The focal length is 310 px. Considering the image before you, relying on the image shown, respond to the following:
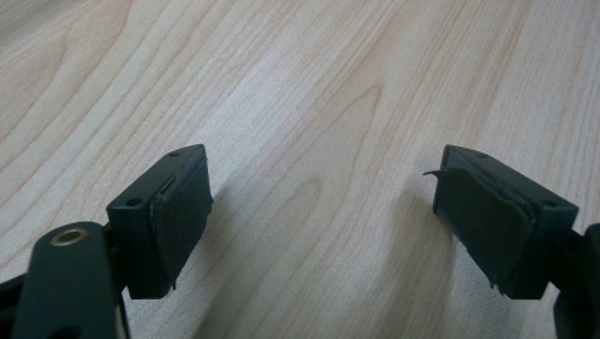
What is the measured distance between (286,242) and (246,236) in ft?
0.042

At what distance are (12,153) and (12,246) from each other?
36 millimetres

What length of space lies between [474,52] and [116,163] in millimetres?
152

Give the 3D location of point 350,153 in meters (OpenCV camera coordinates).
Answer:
(0.018, -0.006, 0.112)

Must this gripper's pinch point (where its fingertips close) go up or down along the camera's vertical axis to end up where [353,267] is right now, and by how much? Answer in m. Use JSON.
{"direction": "down", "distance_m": 0.028}

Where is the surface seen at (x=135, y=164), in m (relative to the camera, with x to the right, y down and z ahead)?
(-0.059, -0.002, 0.109)

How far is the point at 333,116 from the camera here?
119 millimetres

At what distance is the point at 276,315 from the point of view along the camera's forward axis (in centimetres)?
8.9

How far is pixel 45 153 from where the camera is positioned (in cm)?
11.1

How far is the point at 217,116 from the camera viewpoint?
118 millimetres

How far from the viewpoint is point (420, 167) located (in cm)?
11.0

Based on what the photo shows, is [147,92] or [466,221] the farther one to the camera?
[147,92]

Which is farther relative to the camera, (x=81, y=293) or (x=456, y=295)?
(x=456, y=295)

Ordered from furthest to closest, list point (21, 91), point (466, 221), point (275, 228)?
point (21, 91) > point (275, 228) > point (466, 221)

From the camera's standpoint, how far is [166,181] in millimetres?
69

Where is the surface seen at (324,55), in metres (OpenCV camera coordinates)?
(0.011, -0.049, 0.132)

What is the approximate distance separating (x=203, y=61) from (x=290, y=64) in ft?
0.123

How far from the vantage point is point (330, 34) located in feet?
0.451

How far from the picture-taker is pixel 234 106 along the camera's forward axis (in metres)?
0.120

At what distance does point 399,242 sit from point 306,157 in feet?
0.139

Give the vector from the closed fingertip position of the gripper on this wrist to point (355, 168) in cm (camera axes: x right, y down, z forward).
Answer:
(1.0, -0.2, -0.3)

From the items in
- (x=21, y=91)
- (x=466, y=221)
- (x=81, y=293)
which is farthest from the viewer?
(x=21, y=91)

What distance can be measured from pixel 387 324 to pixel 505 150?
0.252 feet

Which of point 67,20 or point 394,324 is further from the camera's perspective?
point 67,20

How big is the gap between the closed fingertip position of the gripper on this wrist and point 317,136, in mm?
15

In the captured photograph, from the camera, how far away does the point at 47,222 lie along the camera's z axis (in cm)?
10.0

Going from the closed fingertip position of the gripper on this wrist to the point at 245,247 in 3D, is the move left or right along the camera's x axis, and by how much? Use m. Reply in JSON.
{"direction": "left", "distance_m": 0.027}
